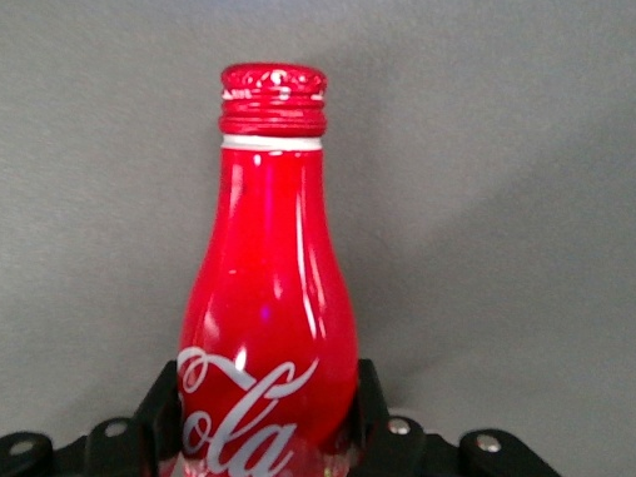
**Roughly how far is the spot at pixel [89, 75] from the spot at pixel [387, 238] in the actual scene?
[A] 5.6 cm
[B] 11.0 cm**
[B] 11.0 cm

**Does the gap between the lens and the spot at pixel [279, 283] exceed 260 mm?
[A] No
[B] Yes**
[A] No

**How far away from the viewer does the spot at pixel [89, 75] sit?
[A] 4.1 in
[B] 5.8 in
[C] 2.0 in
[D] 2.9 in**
[B] 5.8 in

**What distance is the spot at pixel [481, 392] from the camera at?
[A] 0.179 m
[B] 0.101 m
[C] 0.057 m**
[A] 0.179 m

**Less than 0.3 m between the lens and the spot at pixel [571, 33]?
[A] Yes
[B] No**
[A] Yes

